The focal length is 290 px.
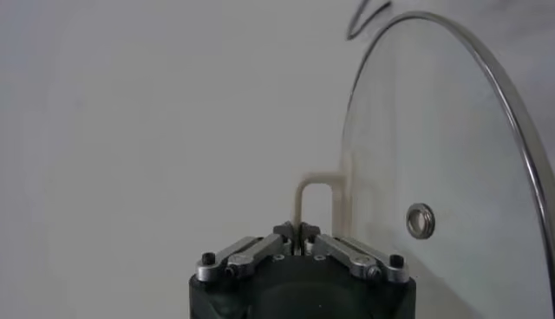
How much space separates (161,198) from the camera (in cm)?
56.6

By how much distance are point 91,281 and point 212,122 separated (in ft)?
1.355

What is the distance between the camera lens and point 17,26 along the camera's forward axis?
52.0 centimetres

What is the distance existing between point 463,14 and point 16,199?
825 mm

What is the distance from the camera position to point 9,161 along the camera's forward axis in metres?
0.549

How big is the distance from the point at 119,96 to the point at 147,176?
161 millimetres

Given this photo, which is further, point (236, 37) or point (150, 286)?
point (150, 286)

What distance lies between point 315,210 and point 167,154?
307mm

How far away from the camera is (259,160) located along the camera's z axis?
56.2cm

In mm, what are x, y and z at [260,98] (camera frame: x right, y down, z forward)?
(-35, -120, 550)

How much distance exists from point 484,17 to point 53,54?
2.261 ft

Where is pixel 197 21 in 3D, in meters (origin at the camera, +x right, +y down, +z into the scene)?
(-0.152, -0.259, 0.527)

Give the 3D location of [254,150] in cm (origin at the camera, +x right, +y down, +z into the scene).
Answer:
(-4.8, -2.0, 56.0)

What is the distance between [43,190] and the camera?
1.825 ft

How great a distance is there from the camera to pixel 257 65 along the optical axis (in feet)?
1.785

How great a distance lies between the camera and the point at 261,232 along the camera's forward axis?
1.879 ft

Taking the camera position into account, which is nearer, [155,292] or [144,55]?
[144,55]

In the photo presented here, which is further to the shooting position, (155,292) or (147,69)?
(155,292)

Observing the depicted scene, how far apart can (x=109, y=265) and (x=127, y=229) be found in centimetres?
8.8

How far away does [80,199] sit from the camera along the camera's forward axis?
0.560 meters

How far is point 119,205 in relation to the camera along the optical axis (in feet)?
1.851
